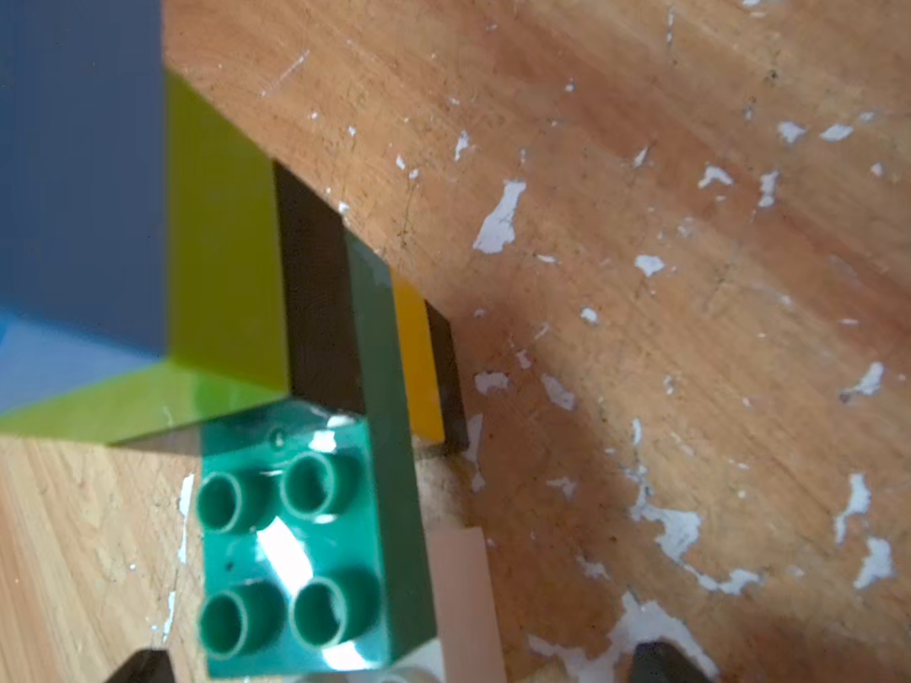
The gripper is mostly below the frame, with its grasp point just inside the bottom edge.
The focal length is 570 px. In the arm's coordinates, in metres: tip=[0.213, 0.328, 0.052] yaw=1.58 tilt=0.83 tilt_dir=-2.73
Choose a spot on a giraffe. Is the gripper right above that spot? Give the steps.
Giraffe: at (302, 553)
Spot straight below the gripper: (404, 676)
Offset right in the image ≈ -0.007 m
Offset up in the image ≈ 0.019 m
Image right, in the arm's axes = (cos(yaw), sin(yaw)) = (cos(1.58), sin(1.58)) = (-0.009, 1.000)
Image up, in the arm's axes = (-sin(yaw), cos(yaw)) = (-1.000, -0.009)
Move = offset right · image right + offset up · image up = -0.007 · (-0.009, 1.000) + 0.019 · (-1.000, -0.009) = (-0.019, -0.007) m
New position = tip + move = (0.213, 0.328) + (-0.019, -0.007) = (0.194, 0.321) m
Length of the move = √((-0.019)² + (-0.007)²) = 0.02025 m
Lined up (within 0.02 m)? 0.02025 ≥ 0.02, so no
